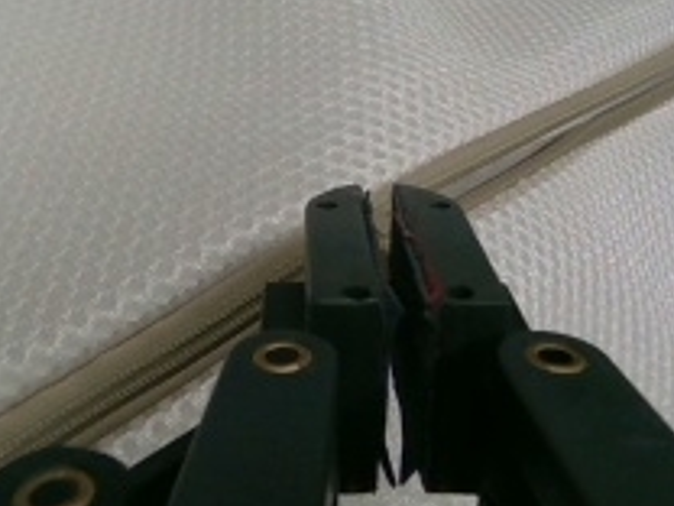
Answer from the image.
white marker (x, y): Can't see any white marker
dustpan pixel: Can't see any dustpan
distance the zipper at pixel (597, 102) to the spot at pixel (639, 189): 1.1 inches
